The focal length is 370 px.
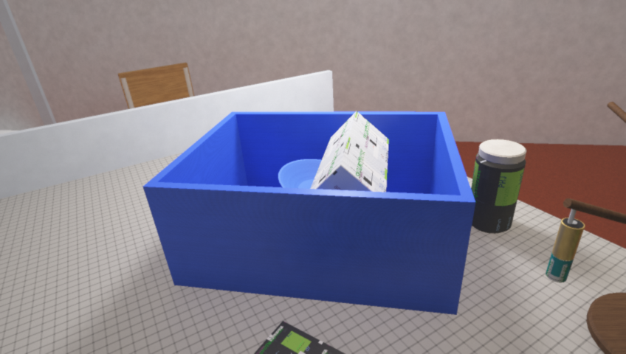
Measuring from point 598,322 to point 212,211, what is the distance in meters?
0.481

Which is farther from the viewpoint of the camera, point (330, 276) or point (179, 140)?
point (179, 140)

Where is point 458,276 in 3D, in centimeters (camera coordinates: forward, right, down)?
(44.8, 17.4, 12.0)

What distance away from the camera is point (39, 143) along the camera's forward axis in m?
0.834

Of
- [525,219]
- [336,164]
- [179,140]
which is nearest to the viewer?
[336,164]

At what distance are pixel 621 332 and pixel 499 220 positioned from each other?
210 mm

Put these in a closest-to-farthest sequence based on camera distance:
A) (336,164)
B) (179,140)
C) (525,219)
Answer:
(336,164) → (525,219) → (179,140)

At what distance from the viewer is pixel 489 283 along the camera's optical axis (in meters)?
0.521

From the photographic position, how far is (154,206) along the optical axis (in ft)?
1.607

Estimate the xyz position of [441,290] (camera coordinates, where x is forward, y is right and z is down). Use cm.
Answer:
(46.3, 16.0, 14.1)

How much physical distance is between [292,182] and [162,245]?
214 mm

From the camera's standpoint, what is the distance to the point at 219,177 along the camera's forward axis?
664mm

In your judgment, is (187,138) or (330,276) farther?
(187,138)

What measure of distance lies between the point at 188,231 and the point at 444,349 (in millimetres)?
350

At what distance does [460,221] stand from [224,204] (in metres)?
0.280

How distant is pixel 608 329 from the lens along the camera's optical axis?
1.407 ft

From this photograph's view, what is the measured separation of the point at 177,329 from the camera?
0.485 m

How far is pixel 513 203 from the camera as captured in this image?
589 millimetres

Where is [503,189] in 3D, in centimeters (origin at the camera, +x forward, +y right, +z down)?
(57.1, 29.1, 2.0)

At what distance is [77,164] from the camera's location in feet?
2.913

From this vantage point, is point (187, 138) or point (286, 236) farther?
point (187, 138)

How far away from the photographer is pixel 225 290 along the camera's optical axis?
1.773 feet
